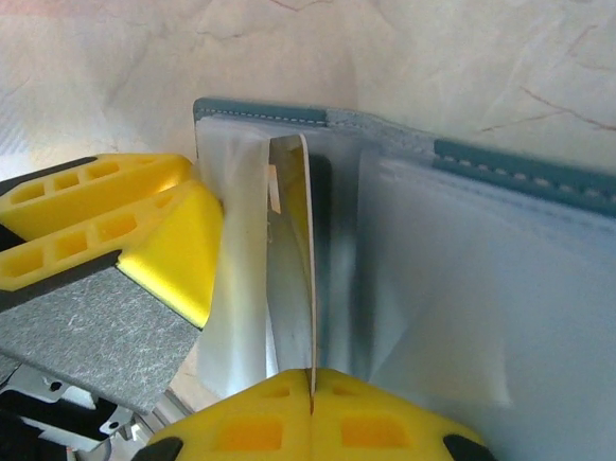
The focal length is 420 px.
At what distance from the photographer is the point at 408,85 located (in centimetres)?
8.8

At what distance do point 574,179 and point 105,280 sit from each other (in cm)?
9.9

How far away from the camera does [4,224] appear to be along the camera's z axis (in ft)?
0.414

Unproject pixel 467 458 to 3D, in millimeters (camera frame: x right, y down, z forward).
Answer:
(22, 32, 57)

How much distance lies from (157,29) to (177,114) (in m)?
0.029

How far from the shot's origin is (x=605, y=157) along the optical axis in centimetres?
6.8

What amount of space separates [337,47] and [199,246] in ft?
0.214

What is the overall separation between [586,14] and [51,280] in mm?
116

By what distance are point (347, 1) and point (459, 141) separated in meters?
0.040

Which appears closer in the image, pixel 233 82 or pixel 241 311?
pixel 233 82

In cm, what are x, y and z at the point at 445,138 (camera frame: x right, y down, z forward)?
(2.8, -1.9, 8.5)

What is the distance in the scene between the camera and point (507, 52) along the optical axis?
0.073 m

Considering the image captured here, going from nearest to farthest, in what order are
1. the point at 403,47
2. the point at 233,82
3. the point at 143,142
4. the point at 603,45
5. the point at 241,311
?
1. the point at 603,45
2. the point at 403,47
3. the point at 233,82
4. the point at 241,311
5. the point at 143,142

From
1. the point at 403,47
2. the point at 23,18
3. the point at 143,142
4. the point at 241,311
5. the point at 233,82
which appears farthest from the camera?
the point at 23,18

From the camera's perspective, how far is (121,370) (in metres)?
0.112

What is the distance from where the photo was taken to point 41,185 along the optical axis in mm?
140

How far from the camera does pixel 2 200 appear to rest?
0.131m

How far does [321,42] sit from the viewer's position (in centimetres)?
9.9

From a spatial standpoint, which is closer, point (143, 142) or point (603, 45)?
point (603, 45)

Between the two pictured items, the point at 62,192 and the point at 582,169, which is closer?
the point at 582,169

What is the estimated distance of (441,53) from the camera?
81 millimetres

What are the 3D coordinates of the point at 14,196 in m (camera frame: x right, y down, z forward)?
(-0.096, -0.011, 0.134)

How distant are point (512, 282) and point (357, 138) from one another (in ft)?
0.154
